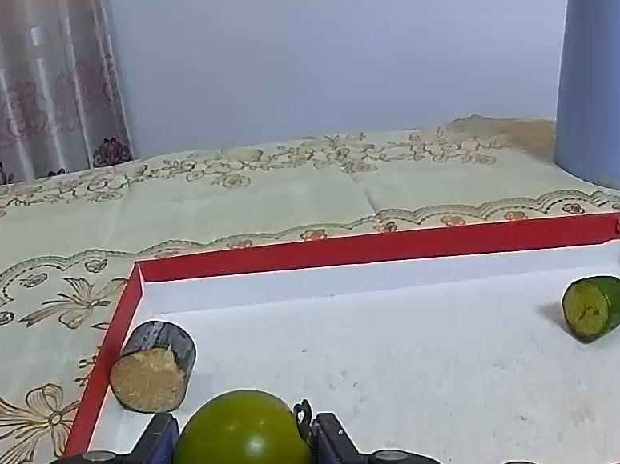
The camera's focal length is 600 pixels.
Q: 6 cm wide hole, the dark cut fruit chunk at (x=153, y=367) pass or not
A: Yes.
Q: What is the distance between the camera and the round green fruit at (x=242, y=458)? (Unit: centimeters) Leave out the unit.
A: 12.3
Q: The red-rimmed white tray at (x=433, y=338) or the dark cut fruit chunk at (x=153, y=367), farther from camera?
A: red-rimmed white tray
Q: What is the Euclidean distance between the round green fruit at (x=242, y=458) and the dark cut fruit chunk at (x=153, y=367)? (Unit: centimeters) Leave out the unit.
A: 13.5
